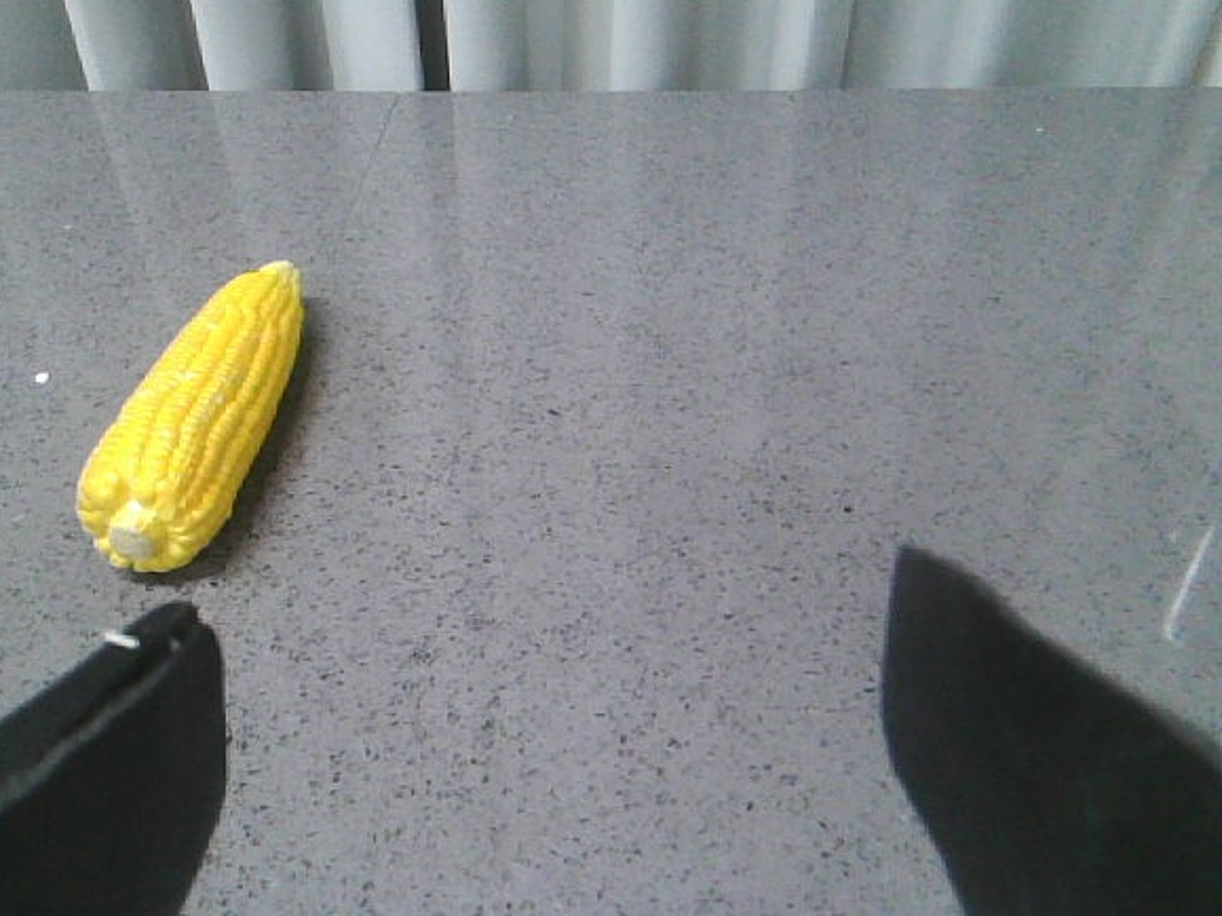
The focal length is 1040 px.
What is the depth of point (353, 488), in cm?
40.6
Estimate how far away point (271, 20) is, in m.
0.74
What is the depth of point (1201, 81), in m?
0.72
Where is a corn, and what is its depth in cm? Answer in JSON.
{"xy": [163, 473], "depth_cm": 34.8}
